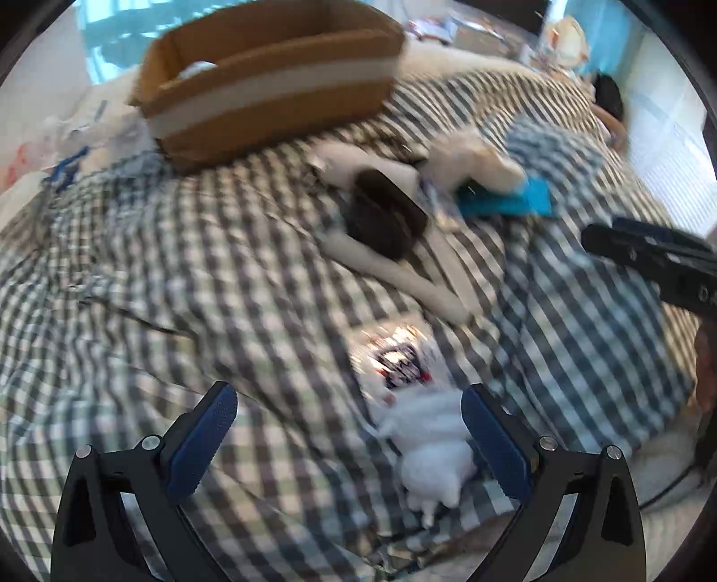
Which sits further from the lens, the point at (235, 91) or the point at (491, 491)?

point at (235, 91)

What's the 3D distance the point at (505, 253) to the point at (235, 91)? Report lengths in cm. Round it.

28

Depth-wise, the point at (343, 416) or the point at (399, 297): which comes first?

point at (343, 416)

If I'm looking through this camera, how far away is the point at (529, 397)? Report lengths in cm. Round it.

15

